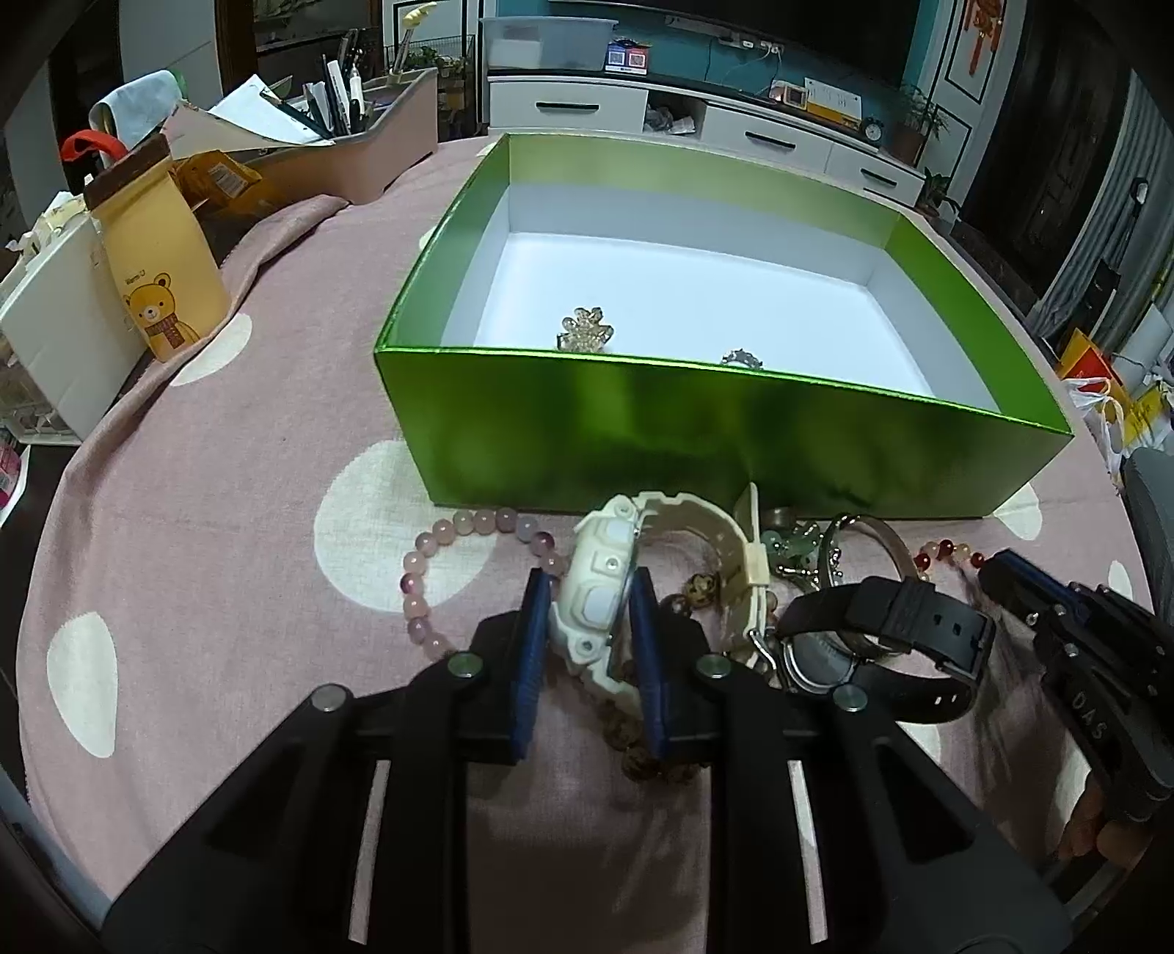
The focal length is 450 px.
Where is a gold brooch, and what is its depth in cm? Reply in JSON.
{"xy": [585, 336], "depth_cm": 19.5}
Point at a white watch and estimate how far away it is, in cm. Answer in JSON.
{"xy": [588, 607], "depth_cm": 10.0}
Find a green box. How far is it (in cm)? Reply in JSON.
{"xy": [706, 256], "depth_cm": 26.7}
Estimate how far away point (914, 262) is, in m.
0.220
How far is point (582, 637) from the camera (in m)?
0.101
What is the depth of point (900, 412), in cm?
10.7
